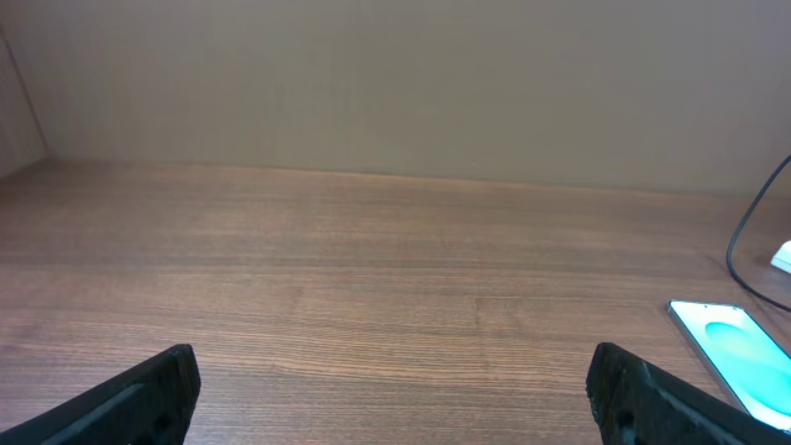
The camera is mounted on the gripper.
The lateral offset of the phone at (745, 360) from the gripper fingertips is 0.288 meters right.
The forward offset of the phone at (745, 360) from the gripper's fingertips along the gripper's axis is 0.174 meters.
